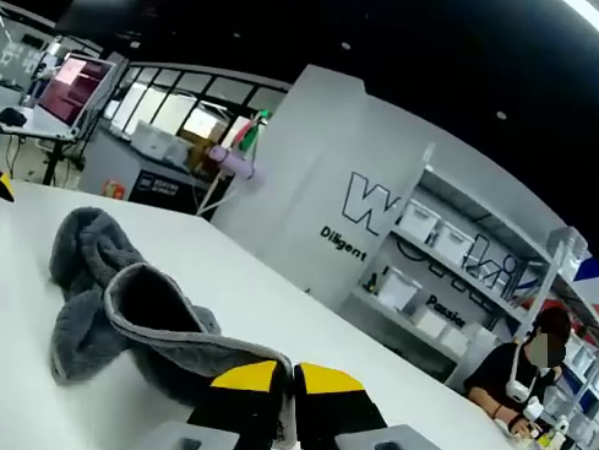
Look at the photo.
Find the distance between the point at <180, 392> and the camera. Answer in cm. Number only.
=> 23.7
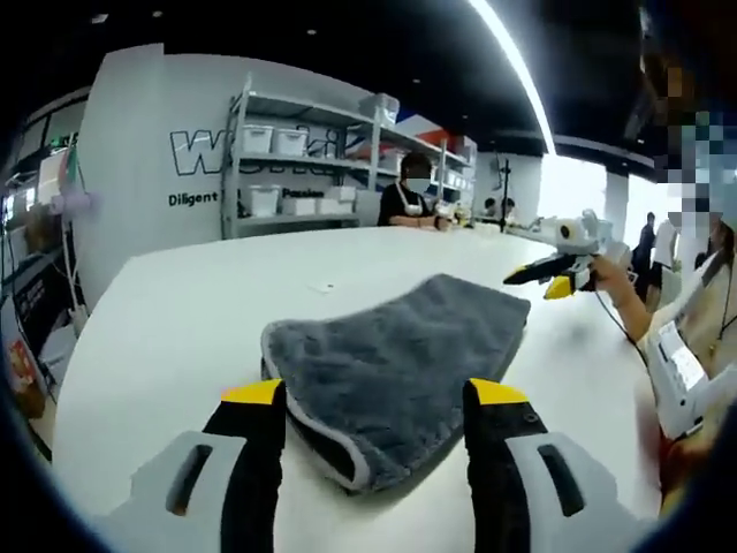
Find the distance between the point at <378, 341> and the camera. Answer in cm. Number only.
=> 23.9
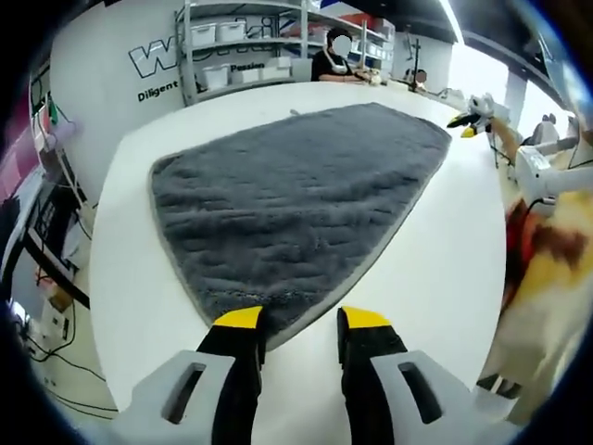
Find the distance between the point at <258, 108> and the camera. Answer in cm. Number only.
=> 51.6
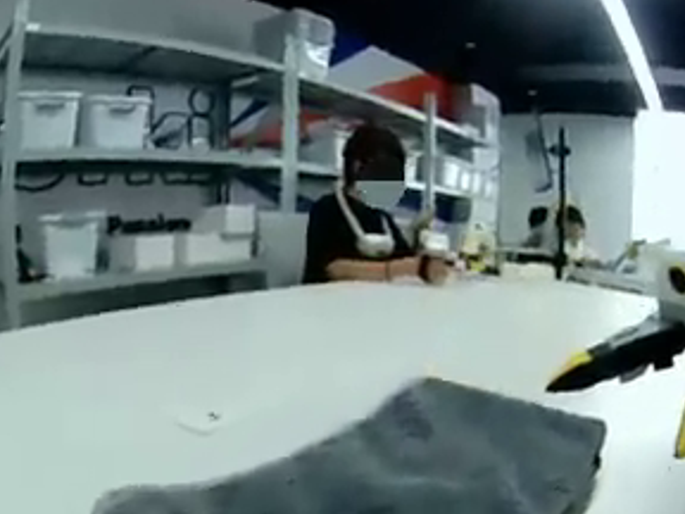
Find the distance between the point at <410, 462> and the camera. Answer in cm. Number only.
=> 31.3
